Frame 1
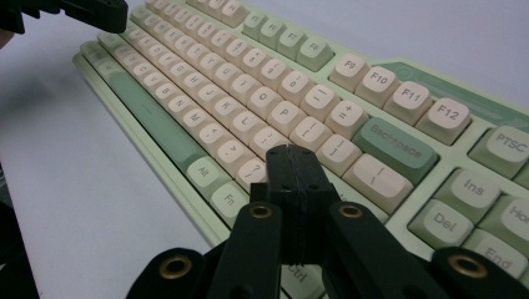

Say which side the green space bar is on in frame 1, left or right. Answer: left
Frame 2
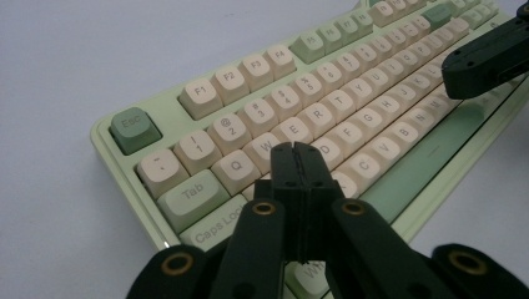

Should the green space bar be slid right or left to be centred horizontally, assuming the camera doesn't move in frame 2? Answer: left
